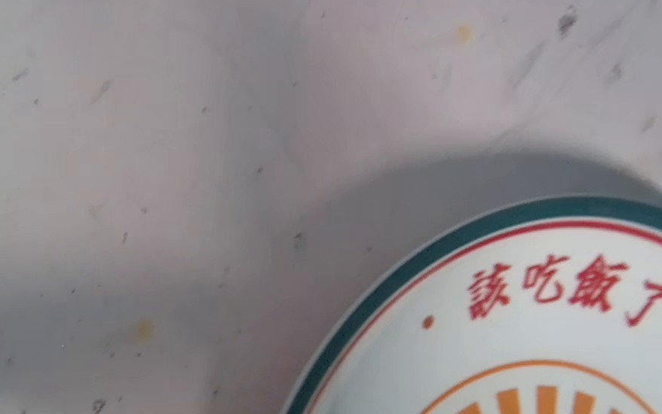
(1) Quick check: how far is point (572, 83) from point (439, 256) (mm)?
Solution: 71 millimetres
(2) From the camera, how far is point (572, 83) (mm)?
Solution: 179 millimetres
(3) I want to know how far point (370, 101) is from the camera. In mm, please.
Solution: 149 millimetres
(4) how far away is point (370, 101) from point (441, 178)
In mm, please.
Solution: 28 millimetres
(5) Compare the depth of point (73, 326) and point (635, 395). Which is farther?
Solution: point (635, 395)
